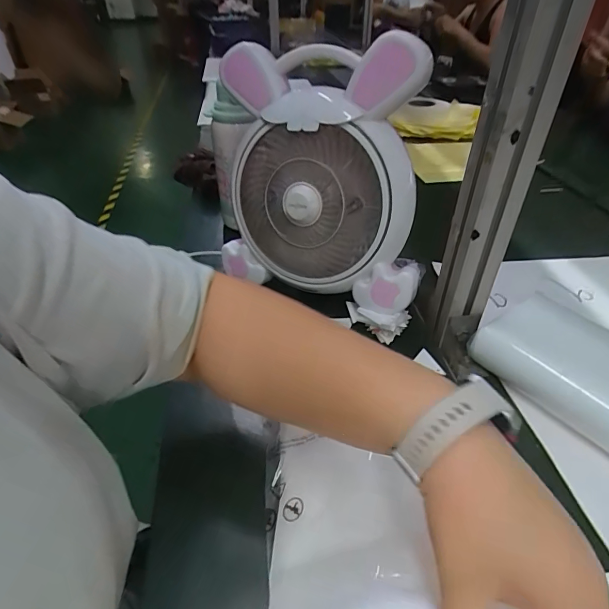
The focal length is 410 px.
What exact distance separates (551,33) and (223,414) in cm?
41.2

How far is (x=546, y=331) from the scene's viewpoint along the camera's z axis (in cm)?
41.6

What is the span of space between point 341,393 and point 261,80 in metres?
0.337

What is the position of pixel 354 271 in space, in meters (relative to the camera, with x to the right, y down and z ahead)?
(0.057, -0.037, 0.472)

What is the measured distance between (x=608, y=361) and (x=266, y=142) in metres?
0.410

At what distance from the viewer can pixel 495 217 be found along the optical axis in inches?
14.25

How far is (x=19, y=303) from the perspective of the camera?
0.207 meters

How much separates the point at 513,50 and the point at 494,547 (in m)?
0.354

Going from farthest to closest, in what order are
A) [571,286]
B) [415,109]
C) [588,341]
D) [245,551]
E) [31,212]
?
[415,109] → [571,286] → [588,341] → [245,551] → [31,212]

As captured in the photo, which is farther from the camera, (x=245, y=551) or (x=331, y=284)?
(x=331, y=284)

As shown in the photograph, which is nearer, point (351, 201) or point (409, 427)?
point (409, 427)

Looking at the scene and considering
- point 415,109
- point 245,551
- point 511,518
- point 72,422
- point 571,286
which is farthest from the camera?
point 415,109

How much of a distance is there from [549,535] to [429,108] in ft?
4.052

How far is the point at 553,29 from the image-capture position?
0.295 meters

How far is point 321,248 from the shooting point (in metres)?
0.467

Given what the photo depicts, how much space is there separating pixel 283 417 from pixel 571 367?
0.288 m

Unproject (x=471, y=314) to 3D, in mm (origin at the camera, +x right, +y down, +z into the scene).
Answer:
(177, 10, 438)

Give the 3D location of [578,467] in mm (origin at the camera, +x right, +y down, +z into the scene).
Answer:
(256, 152, 388)

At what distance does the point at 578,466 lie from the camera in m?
0.387

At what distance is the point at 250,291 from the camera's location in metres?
0.296

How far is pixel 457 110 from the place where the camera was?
1.226 metres

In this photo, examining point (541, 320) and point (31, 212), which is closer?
point (31, 212)

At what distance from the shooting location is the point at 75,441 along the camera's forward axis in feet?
0.805
